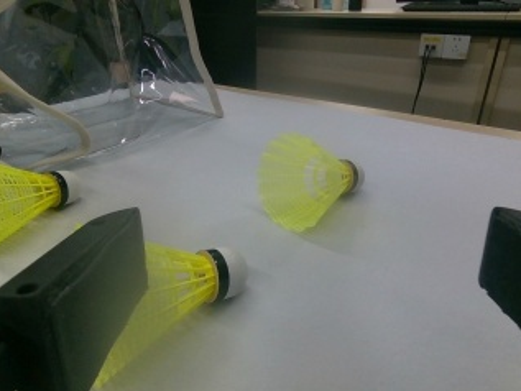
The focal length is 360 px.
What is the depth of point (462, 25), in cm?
123.5
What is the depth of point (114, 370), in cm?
13.8
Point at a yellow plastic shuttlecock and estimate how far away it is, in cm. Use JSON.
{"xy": [295, 160], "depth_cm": 25.5}
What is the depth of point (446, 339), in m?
0.162
